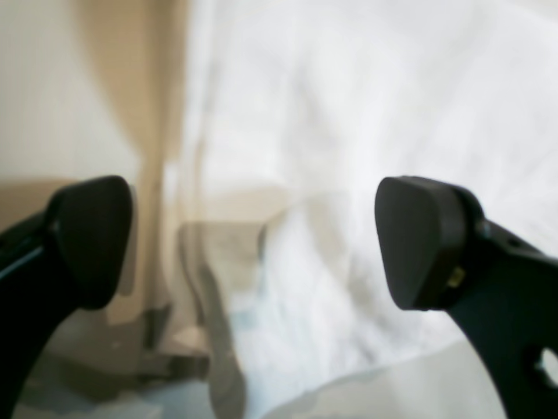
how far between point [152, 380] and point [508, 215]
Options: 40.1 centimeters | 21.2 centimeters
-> 21.2 centimeters
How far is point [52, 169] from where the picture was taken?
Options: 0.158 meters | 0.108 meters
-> 0.108 meters
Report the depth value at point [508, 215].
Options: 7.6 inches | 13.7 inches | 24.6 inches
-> 7.6 inches
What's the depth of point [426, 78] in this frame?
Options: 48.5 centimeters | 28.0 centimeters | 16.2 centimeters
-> 16.2 centimeters
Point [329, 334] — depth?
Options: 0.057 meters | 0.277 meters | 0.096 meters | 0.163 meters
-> 0.163 meters
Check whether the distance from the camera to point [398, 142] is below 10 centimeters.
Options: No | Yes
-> No
